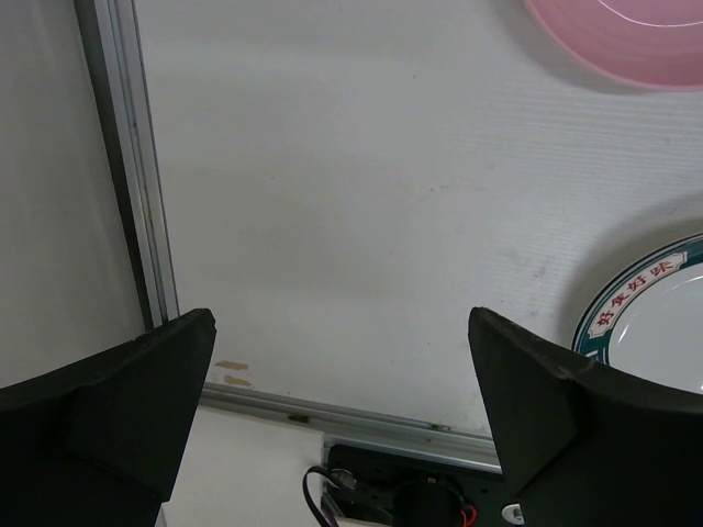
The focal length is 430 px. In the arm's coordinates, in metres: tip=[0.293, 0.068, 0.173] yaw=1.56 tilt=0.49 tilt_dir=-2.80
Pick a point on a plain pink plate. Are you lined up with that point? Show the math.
Plain pink plate: pixel (643, 43)
Where the gripper would land: (389, 197)
Gap right in the image ≈ 0.132 m
Gap up in the image ≈ 0.090 m
Image right, in the arm's axes = (cos(yaw), sin(yaw)) = (cos(1.56), sin(1.56)) = (0.011, 1.000)
Image up, in the arm's axes = (-sin(yaw), cos(yaw)) = (-1.000, 0.011)
Move = gap right · image right + gap up · image up = 0.132 · (0.011, 1.000) + 0.090 · (-1.000, 0.011) = (-0.089, 0.133) m
Target = tip + move = (0.293, 0.068) + (-0.089, 0.133) = (0.204, 0.201) m
Length of the move = √((-0.089)² + 0.133²) = 0.160 m
Lined up (within 0.02 m)? 0.160 ≥ 0.02, so no
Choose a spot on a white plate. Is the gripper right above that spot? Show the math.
White plate: pixel (640, 326)
Where the gripper would land: (389, 197)
Gap right in the image ≈ 0.180 m
Gap up in the image ≈ -0.086 m
Image right, in the arm's axes = (cos(yaw), sin(yaw)) = (cos(1.56), sin(1.56)) = (0.011, 1.000)
Image up, in the arm's axes = (-sin(yaw), cos(yaw)) = (-1.000, 0.011)
Move = gap right · image right + gap up · image up = 0.180 · (0.011, 1.000) + (-0.086) · (-1.000, 0.011) = (0.088, 0.179) m
Target = tip + move = (0.293, 0.068) + (0.088, 0.179) = (0.381, 0.247) m
Length of the move = √(0.088² + 0.179²) = 0.199 m
Lined up (within 0.02 m)? 0.199 ≥ 0.02, so no
